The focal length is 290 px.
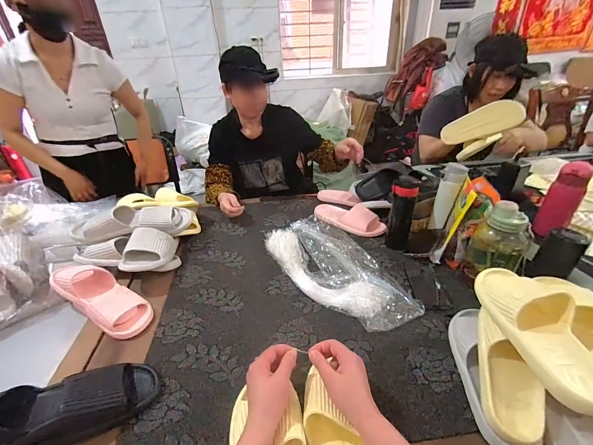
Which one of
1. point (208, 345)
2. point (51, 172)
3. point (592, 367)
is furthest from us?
point (51, 172)

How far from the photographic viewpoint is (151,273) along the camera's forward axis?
79.7cm

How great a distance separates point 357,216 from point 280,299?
0.419m

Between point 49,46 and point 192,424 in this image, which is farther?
point 49,46

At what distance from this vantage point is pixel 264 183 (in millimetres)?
1298

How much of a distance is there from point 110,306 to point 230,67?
87.1 centimetres

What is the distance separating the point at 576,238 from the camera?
576 mm

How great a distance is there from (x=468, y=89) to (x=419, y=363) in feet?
3.970

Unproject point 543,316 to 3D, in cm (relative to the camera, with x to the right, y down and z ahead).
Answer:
(40.8, 15.5, 48.1)

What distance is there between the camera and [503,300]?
18.93 inches

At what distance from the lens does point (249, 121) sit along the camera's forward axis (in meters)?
1.194

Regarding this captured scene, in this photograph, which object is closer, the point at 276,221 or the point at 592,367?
the point at 592,367

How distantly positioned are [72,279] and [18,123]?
0.803 metres

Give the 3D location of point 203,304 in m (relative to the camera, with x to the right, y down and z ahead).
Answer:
(-0.222, 0.198, 0.692)

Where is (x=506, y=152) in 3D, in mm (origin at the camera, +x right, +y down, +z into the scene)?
(837, -277, 1172)

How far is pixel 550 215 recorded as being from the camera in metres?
0.706

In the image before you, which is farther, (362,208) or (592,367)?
(362,208)

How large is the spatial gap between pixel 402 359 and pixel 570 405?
0.243 m

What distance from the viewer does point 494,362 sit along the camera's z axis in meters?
0.469

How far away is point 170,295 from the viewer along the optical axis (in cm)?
71.7

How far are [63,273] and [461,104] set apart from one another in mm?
1535

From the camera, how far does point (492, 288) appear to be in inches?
20.17

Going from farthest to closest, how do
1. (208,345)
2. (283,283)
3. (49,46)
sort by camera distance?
(49,46) > (283,283) > (208,345)
